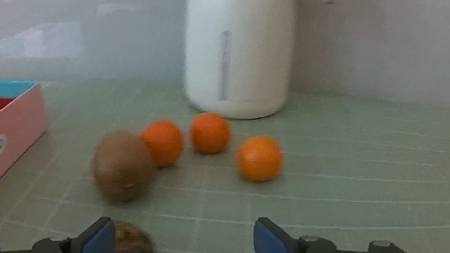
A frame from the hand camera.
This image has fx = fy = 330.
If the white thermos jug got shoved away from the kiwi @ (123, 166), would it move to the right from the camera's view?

yes

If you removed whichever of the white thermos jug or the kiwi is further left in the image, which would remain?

the white thermos jug

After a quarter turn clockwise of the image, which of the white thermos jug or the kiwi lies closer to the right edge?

the white thermos jug

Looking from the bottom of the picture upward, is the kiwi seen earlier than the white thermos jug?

yes

